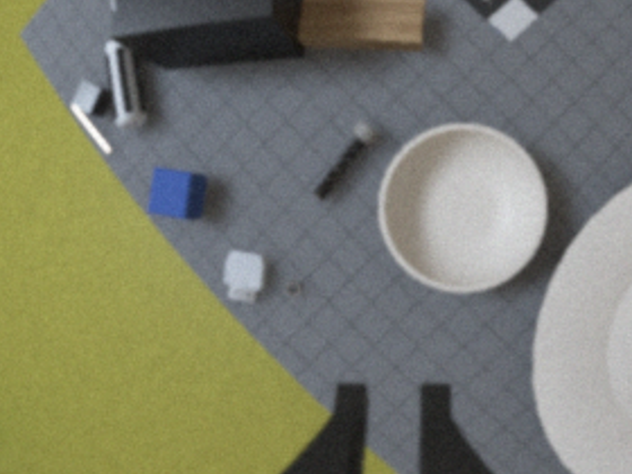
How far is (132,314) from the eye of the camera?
4.335ft

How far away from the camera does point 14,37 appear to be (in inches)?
54.74

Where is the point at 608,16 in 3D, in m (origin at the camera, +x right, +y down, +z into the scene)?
(0.186, -0.146, 0.278)

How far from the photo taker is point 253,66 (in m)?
0.330

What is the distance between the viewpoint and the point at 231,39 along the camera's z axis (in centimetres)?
28.3

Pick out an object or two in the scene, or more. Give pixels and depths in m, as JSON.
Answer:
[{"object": "bolt", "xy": [346, 159], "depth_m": 0.308}, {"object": "bowl", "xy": [461, 208], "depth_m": 0.302}, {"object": "plug", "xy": [244, 274], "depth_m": 0.326}, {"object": "box", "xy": [211, 3], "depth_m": 0.255}, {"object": "block", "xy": [362, 21], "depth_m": 0.293}]

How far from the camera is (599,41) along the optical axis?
28.1 centimetres

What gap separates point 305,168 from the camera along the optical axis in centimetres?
32.5

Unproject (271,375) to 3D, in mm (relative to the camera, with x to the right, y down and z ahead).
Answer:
(-116, 338, 1245)

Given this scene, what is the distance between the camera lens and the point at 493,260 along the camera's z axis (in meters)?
0.291

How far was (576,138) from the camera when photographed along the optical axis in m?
0.288
